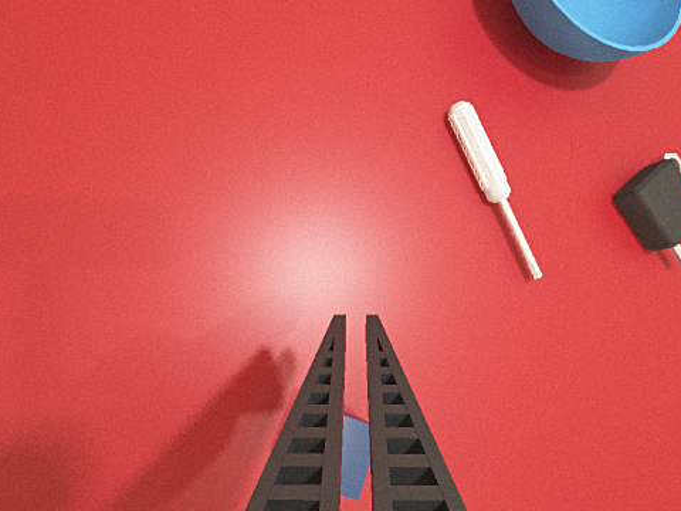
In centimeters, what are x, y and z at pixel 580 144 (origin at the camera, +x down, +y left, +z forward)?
(-7.7, -16.7, 29.1)

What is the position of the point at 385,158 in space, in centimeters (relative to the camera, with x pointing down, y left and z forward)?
(-5.6, -2.6, 24.6)

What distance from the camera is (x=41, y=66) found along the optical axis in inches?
8.00

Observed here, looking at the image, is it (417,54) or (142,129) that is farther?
(417,54)

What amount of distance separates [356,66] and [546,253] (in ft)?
0.54

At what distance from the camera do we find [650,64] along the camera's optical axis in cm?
32.6

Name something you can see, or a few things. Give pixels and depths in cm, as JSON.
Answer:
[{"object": "screwdriver", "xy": [488, 172], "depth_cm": 24.9}, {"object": "plug", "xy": [661, 209], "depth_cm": 27.2}]

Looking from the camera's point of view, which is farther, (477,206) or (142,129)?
(477,206)

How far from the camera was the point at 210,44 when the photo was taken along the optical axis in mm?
228

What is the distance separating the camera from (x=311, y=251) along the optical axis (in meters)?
0.22

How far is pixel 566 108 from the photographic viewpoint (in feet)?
0.96

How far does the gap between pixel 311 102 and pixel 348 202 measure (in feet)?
0.20

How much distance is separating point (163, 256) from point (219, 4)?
140 millimetres

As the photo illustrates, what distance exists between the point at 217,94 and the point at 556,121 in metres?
0.22

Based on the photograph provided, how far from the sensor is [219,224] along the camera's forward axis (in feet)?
0.70

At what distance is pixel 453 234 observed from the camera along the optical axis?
0.25 meters

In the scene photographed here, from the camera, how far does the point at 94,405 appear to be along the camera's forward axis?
0.18 meters
